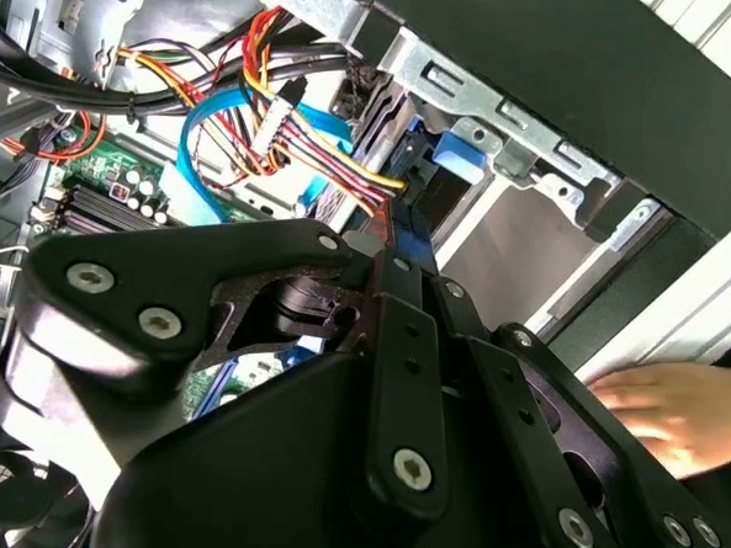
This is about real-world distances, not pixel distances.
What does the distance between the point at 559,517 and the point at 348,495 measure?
29 mm

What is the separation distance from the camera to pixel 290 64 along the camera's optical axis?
8.64 inches

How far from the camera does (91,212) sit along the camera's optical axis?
31.4 centimetres

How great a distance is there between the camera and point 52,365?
6.8cm

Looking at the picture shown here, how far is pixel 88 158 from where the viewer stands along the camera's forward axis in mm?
300

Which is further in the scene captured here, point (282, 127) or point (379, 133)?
point (379, 133)

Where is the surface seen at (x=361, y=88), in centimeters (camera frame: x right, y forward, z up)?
(-0.2, 26.3, 10.1)

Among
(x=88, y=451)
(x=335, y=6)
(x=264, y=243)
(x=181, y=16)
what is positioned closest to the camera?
(x=88, y=451)

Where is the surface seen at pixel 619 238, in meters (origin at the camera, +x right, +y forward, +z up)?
(0.085, 0.162, 0.012)

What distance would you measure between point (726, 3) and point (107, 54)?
0.338 m

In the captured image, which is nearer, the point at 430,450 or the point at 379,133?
the point at 430,450

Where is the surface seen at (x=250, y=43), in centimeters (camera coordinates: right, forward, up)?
(-3.6, 15.3, 7.3)

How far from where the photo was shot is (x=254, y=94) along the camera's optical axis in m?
0.150

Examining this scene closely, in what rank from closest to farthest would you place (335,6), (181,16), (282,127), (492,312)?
(335,6) < (282,127) < (492,312) < (181,16)

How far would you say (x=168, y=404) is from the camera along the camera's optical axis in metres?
0.073

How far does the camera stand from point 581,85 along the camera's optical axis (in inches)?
5.17

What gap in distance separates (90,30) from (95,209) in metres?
0.122

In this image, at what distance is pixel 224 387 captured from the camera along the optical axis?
1.308ft

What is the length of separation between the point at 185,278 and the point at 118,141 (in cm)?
26.8

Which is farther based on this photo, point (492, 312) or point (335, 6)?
point (492, 312)

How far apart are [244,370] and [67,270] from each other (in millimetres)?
336

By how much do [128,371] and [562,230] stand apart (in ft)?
0.635

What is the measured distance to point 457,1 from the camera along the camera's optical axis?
121 millimetres
